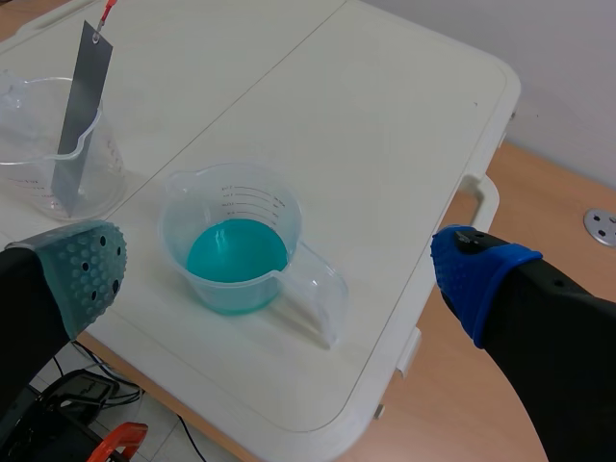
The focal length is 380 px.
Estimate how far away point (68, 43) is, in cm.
44.1
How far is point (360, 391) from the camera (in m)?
0.290
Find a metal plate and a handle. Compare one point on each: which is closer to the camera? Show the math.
Metal plate: at (600, 221), depth ≈ 65.8 cm
Handle: at (482, 188), depth ≈ 43.5 cm
Compare the depths: 43.5 < 65.8
Answer: handle
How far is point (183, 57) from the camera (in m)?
0.458
